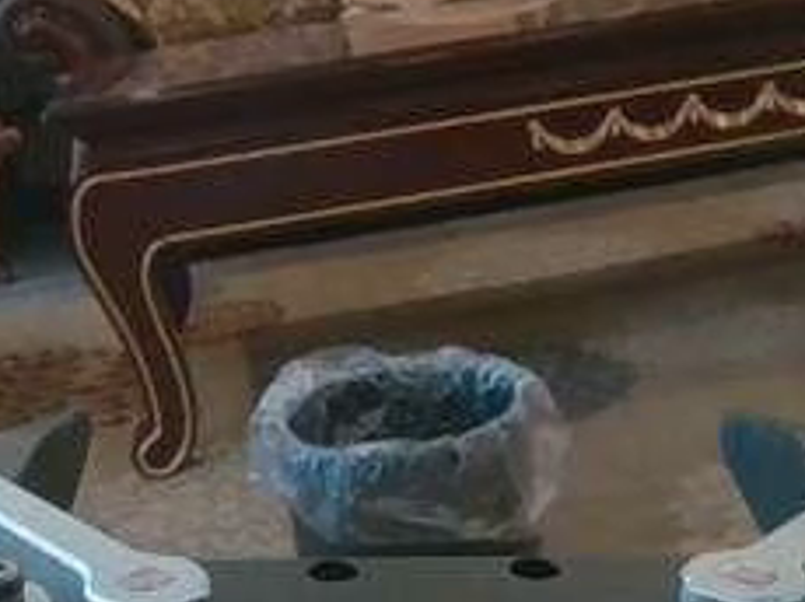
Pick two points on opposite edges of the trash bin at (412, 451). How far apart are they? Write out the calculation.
True span ≈ 27.3 cm
Edge pixels: (250, 451), (565, 451)
Span in pixels = 565 - 250 = 315 px
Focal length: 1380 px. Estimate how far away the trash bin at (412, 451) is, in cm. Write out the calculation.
Depth = focal length · true span / span in pixels = 1380 · 27.3 / 315 = 119.6 cm
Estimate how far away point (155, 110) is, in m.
1.74
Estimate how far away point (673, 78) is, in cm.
185.1
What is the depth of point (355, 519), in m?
1.11
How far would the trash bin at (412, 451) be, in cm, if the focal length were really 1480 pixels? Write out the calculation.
Depth = focal length · true span / span in pixels = 1480 · 27.3 / 315 = 128.3 cm
